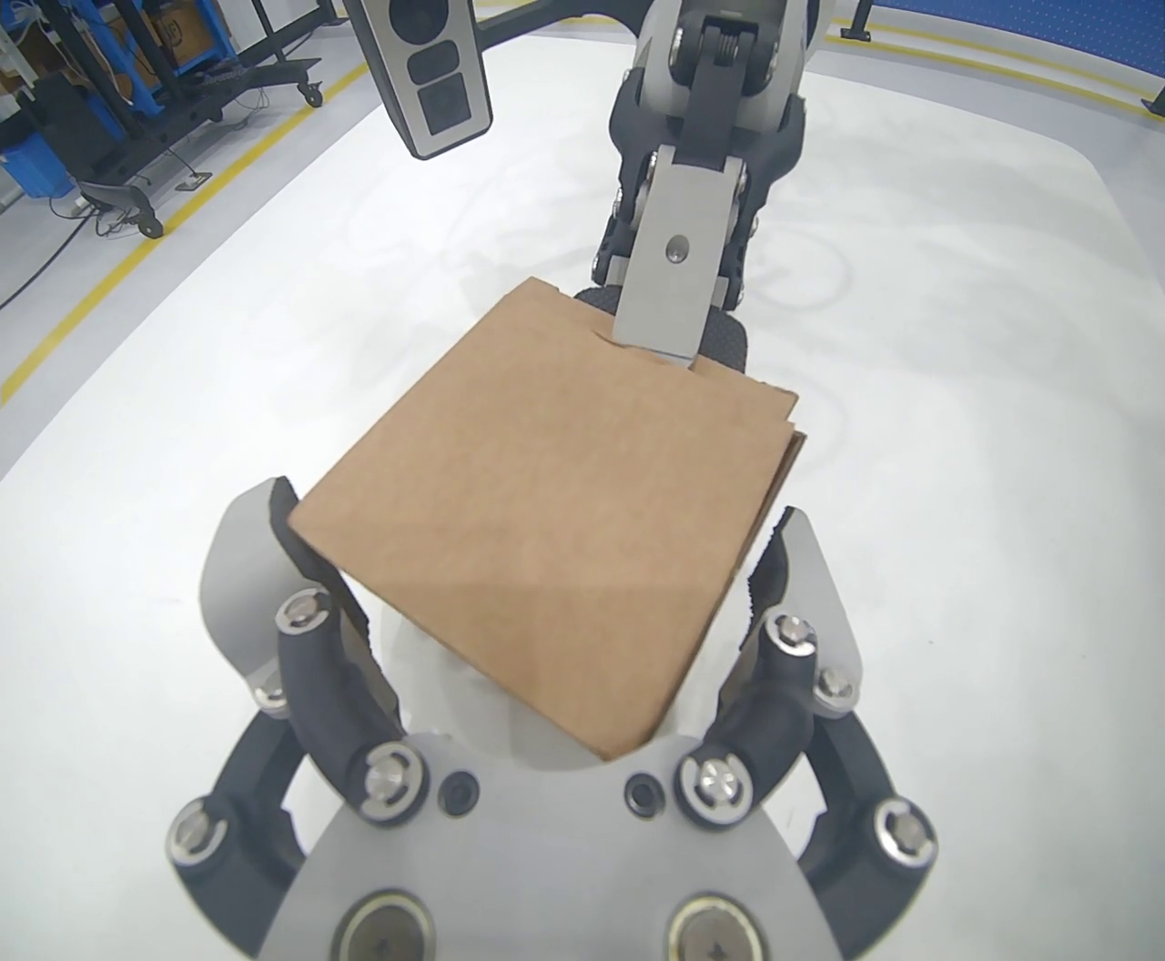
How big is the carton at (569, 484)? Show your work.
Physical span ≈ 8.2 cm
Opposite edges: (419, 379), (724, 594)
Apparent span = √((724 − 419)² + (594 − 379)²) = 373 px
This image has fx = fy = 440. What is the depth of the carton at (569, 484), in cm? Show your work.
Distance from the camera = focal length × physical span ÷ apparent span = 440 × 8.2 ÷ 373 = 9.7 cm
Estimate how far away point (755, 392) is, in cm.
10.5
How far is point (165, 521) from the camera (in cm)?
17.8
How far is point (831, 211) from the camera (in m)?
0.264
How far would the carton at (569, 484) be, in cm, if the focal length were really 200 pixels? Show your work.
Distance from the camera = focal length × physical span ÷ apparent span = 200 × 8.2 ÷ 373 = 4.4 cm
